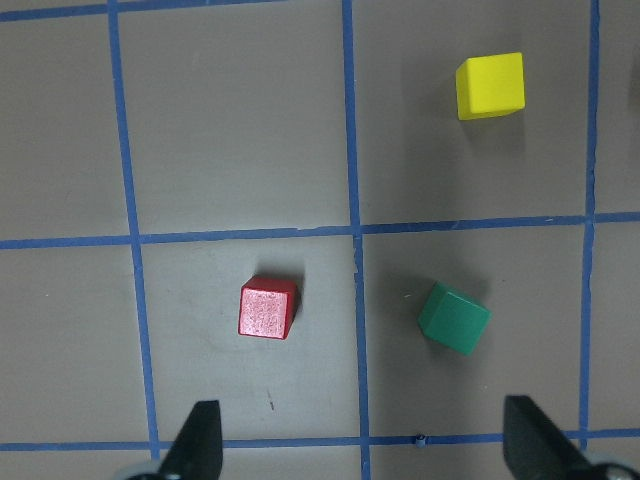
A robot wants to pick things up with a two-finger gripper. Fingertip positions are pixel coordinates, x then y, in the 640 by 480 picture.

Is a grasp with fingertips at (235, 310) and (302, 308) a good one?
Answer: Yes

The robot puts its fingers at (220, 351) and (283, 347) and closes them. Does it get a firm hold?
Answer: No

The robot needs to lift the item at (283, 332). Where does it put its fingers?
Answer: [[234, 301], [303, 309]]

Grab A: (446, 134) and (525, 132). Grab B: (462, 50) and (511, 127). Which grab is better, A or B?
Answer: B

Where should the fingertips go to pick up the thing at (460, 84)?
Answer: [[443, 102], [527, 75]]

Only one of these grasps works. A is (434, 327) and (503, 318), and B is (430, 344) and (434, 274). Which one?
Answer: B

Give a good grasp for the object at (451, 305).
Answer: [[422, 343], [476, 283]]

